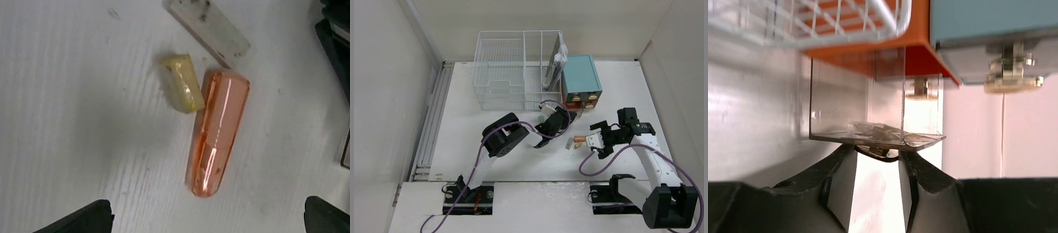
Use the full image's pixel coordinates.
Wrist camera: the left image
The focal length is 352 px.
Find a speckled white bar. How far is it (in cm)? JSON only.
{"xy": [206, 21], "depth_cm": 20.7}
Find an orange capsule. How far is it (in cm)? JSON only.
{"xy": [218, 132], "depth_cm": 22.8}
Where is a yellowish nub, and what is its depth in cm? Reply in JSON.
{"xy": [181, 81], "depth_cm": 20.0}
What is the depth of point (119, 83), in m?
0.206
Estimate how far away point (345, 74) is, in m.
0.243
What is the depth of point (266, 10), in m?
0.234
